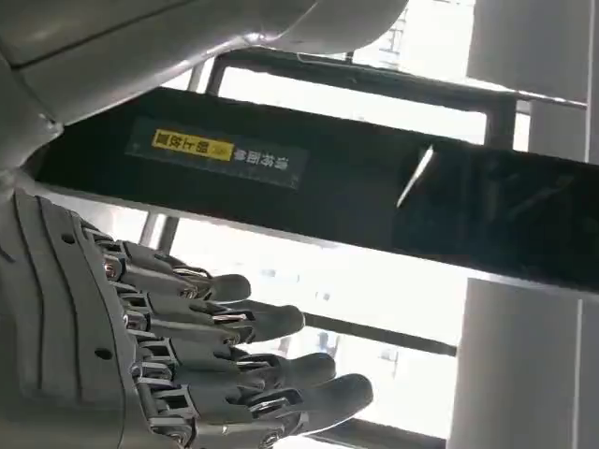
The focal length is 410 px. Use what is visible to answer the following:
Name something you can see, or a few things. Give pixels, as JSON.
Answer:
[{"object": "pillar", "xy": [410, 202]}]

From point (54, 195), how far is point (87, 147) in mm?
78

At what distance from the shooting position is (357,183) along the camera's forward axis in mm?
439

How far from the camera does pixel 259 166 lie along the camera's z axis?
44.6 cm

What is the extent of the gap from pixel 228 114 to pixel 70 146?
0.613ft

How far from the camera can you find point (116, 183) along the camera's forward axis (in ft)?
1.457

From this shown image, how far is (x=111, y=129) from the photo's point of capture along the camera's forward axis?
460 millimetres

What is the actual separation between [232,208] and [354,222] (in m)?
0.130

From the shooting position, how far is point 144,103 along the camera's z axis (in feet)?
1.541

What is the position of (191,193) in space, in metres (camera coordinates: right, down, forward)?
(-0.118, -0.034, 0.439)

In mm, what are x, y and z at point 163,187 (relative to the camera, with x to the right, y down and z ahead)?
(-150, -41, 441)

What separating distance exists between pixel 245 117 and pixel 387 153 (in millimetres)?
164

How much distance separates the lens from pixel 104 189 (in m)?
0.443

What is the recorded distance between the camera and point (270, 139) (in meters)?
0.454

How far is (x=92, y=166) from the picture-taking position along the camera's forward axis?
0.450 metres
